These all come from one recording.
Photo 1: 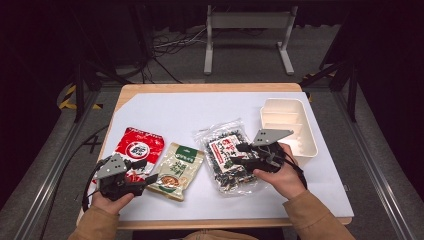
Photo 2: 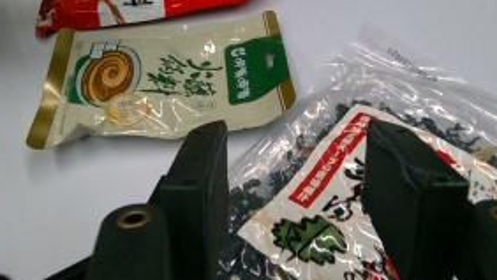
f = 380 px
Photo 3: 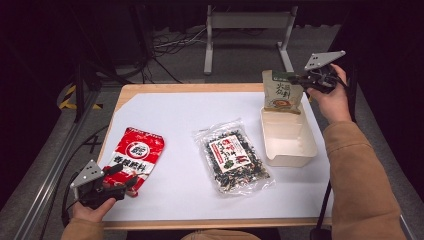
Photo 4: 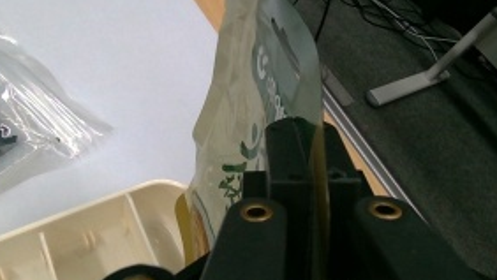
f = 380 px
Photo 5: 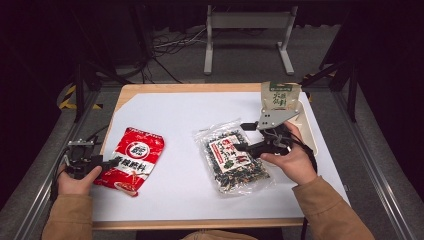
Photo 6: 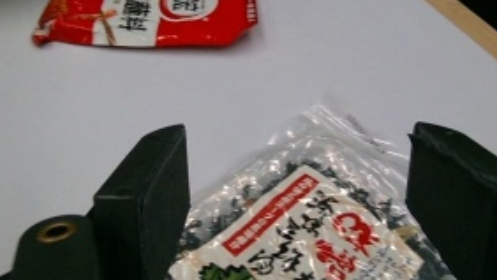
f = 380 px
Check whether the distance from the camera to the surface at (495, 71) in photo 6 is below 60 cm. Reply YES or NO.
YES
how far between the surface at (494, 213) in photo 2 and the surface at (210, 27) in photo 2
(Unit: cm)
30.0 cm
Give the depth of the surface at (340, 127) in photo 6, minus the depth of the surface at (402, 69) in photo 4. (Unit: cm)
-131.5 cm
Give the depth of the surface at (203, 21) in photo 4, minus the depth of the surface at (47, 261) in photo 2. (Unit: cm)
18.9 cm
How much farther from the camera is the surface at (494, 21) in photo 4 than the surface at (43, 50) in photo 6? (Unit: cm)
96.7 cm
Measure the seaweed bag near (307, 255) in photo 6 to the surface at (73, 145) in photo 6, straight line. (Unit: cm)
19.4 cm
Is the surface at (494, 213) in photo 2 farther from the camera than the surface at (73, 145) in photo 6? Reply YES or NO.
NO
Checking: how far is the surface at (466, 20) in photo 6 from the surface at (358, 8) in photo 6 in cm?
15.5 cm
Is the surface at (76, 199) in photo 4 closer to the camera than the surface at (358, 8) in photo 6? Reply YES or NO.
YES
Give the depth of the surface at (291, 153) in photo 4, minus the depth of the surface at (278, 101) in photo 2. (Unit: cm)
-16.4 cm
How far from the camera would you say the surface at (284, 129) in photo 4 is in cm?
10.1 cm
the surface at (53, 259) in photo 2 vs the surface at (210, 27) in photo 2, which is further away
The surface at (210, 27) in photo 2
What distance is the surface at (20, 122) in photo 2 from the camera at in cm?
28.4 cm
